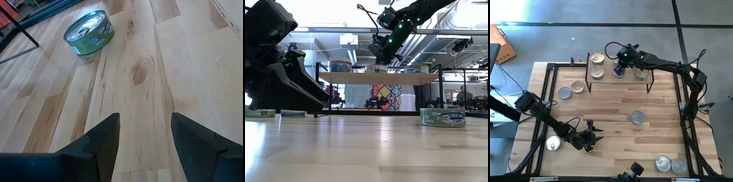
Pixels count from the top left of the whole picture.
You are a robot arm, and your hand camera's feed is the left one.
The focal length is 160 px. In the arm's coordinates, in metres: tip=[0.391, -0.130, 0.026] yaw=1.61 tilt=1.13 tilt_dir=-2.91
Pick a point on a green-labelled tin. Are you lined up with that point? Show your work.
Green-labelled tin: at (89, 32)
Spot straight below the gripper: (162, 143)
Gap right in the image ≈ -0.082 m
Gap up in the image ≈ 0.181 m
Image right, in the arm's axes = (cos(yaw), sin(yaw)) = (cos(1.61), sin(1.61)) = (-0.039, 0.999)
Image up, in the arm's axes = (-sin(yaw), cos(yaw)) = (-0.999, -0.039)
Move = gap right * image right + gap up * image up = -0.082 * (-0.039, 0.999) + 0.181 * (-0.999, -0.039) = (-0.178, -0.089) m
New position = tip + move = (0.391, -0.130) + (-0.178, -0.089) = (0.213, -0.219) m
Distance to move = sqrt((-0.178)^2 + (-0.089)^2) = 0.199 m
Lined up (within 0.02 m)? 0.199 >= 0.02, so no
